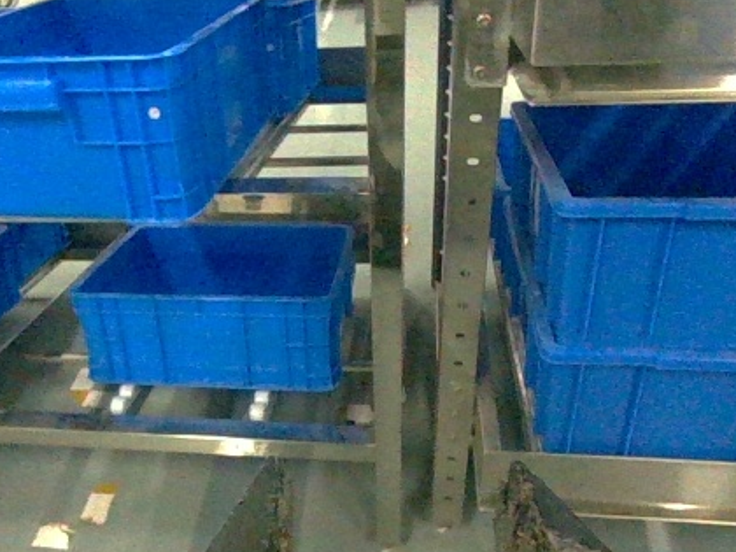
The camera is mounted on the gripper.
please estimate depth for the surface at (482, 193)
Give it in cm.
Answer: 79.2 centimeters from the camera.
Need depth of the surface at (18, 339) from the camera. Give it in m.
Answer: Close to 1.171 meters.
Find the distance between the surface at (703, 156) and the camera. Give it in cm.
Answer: Maybe 113.7 centimeters.
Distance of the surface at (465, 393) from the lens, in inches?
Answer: Depth: 38.1 inches.
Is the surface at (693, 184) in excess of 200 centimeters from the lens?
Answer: nope
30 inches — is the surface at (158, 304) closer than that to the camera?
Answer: nope
